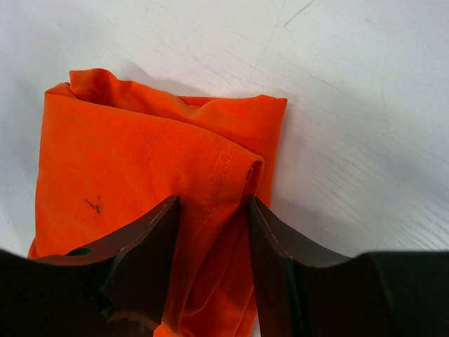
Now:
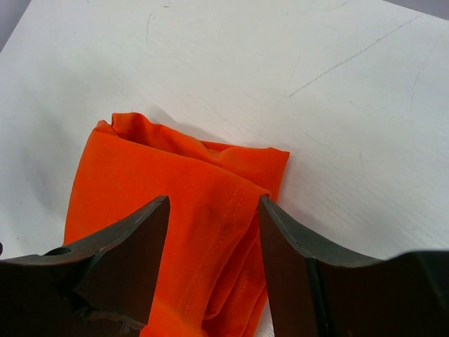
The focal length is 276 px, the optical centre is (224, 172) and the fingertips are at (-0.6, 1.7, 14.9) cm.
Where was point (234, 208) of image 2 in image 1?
[218, 177]
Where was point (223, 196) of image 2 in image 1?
[205, 163]
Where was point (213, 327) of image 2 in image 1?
[201, 324]
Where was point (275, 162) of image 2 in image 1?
[268, 114]
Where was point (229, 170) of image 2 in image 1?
[212, 130]
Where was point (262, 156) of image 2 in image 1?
[252, 107]
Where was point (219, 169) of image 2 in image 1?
[200, 130]
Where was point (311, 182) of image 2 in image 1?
[316, 135]
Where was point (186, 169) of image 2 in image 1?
[160, 132]
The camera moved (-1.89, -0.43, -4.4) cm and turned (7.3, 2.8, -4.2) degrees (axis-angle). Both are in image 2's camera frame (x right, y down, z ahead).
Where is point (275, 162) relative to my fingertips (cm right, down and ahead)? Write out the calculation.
Match in image 1: (268, 114)
Lens distortion: small
Corrected for the turn = (268, 114) rotated by (-7.3, -2.8, 4.2) degrees = (256, 153)
Disparity in x = 256 − 275 = -19 px
Pixels from centre = 256 − 224 = 32 px
Depth = (focal length × move right − pixels from centre × move ahead) ÷ disparity = (276 × (-1.89) − 32 × (-4.4)) ÷ (-19) = (-521.64 − (-140.8)) ÷ (-19) = -380.84 ÷ (-19) = 20.0 cm
Right of the camera = (x − centre x) × depth ÷ focal length = (275 − 224) × 20.0 ÷ 276 = 3.7 cm
Down from the camera = (y − centre y) × depth ÷ focal length = (162 − 172) × 20.0 ÷ 276 = -0.7 cm
From the fingertips = (right, down, depth) − fingertips = (3.7, -0.7, 20.0) − (-0.6, 1.7, 14.9) = (4.3, -2.4, 5.1) cm
Would closing now pinch that exact spot? no
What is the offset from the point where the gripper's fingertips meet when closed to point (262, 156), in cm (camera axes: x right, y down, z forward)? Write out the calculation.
Match in image 1: (252, 107)
Lens distortion: small
Corrected for the turn = (252, 107) rotated by (-7.3, -2.8, 4.2) degrees = (241, 145)
Disparity in x = 241 − 262 = -21 px
Pixels from centre = 241 − 224 = 17 px
Depth = (focal length × move right − pixels from centre × move ahead) ÷ disparity = (276 × (-1.89) − 17 × (-4.4)) ÷ (-21) = (-521.64 − (-74.8)) ÷ (-21) = -446.84 ÷ (-21) = 21.3 cm
Right of the camera = (x − centre x) × depth ÷ focal length = (262 − 224) × 21.3 ÷ 276 = 2.9 cm
Down from the camera = (y − centre y) × depth ÷ focal length = (156 − 172) × 21.3 ÷ 276 = -1.2 cm
From the fingertips = (right, down, depth) − fingertips = (2.9, -1.2, 21.3) − (-0.6, 1.7, 14.9) = (3.5, -2.9, 6.4) cm
Would closing now pinch that exact spot? no
